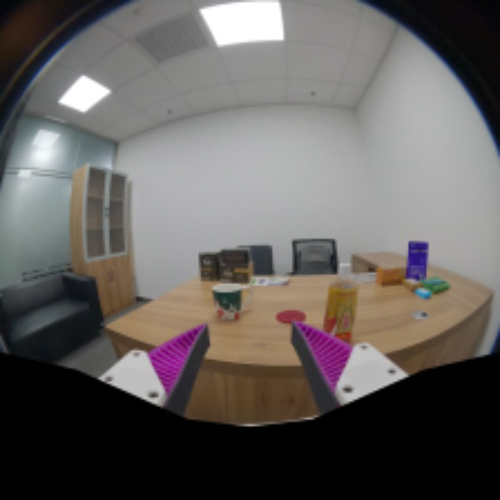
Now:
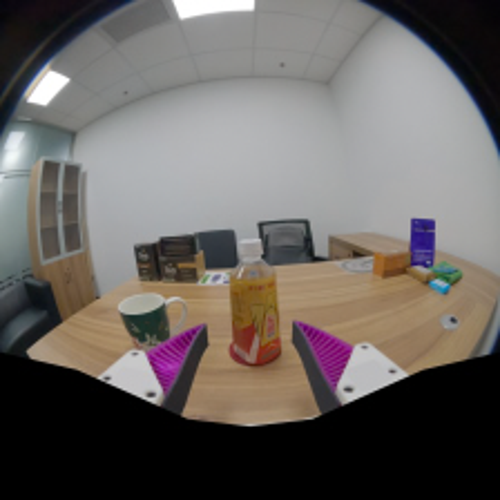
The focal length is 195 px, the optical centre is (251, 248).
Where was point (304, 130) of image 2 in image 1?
[333, 157]
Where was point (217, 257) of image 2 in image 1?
[255, 268]
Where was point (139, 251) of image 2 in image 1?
[203, 258]
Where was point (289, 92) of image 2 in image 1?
[319, 120]
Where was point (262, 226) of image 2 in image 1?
[295, 244]
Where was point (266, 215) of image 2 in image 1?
[298, 233]
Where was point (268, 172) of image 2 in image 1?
[302, 196]
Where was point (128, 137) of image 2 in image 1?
[174, 154]
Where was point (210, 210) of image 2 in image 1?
[251, 227]
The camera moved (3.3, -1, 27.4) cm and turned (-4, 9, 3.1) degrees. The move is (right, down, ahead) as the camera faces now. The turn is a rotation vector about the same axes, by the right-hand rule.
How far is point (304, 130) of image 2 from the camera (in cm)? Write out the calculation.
In image 1: (333, 157)
Lens distortion: too large to triangulate
Depth by eye ≈ 165.4 cm
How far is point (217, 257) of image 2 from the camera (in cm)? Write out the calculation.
In image 1: (255, 268)
Lens distortion: small
Corrected for the turn = (255, 268) rotated by (4, -9, -3.1) degrees = (225, 255)
Disparity in x = 225 − 217 = 8 px, too small to triangulate
Depth by eye ≈ 162.2 cm
